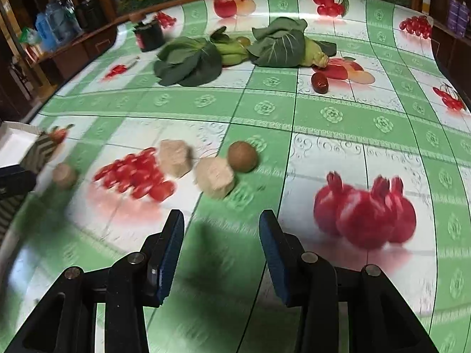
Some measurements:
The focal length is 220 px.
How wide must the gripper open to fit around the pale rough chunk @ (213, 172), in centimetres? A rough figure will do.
It's about 3 centimetres across.

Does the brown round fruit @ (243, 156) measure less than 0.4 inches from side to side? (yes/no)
No

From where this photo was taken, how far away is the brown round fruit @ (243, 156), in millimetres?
That's 158 millimetres.

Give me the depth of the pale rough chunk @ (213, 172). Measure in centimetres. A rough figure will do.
I'd say 15 centimetres.

